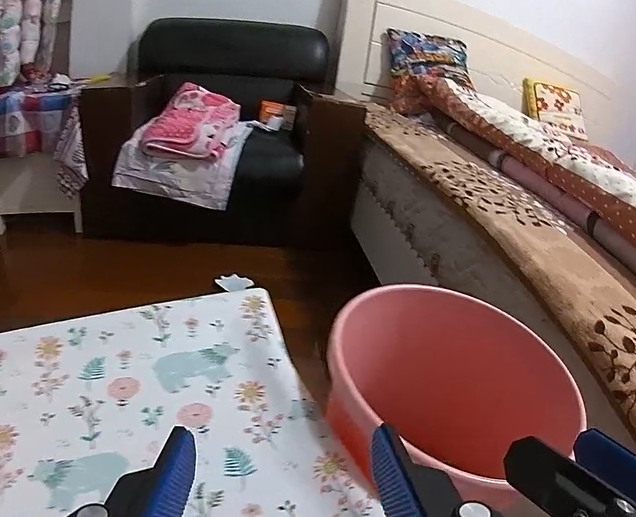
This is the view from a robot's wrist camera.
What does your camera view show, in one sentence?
It shows a bedroom with a pink bucket beside a floral-printed white surface, with a black armchair and a bed behind them.
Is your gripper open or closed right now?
It is open.
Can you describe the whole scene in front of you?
I see a room with a dark wooden floor, a black armchair holding folded pink and white fabric, and a bed on the right with a brown leaf-patterned cover, bedding and colorful pillows. In the foreground there is a white surface printed with flowers and animals, next to a large pink bucket. Black and blue gripper fingers show along the bottom edge.
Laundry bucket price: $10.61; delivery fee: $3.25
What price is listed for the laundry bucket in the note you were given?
$10.61
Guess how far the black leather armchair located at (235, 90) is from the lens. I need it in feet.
Approximately 5.1 feet.
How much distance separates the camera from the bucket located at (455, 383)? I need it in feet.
Approximately 1.3 feet.
